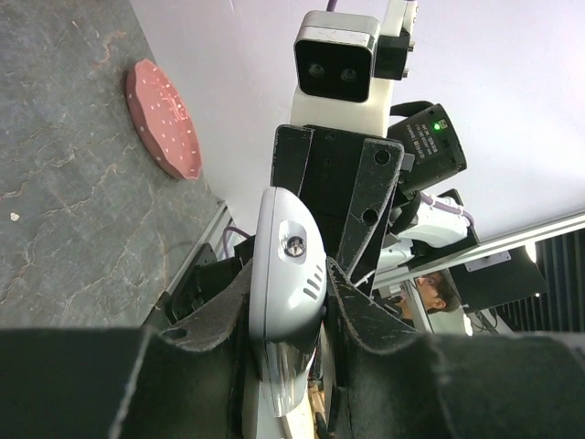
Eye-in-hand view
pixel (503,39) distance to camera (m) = 0.678
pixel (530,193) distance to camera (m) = 0.791
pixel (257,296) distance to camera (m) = 0.085
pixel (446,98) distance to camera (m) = 0.717
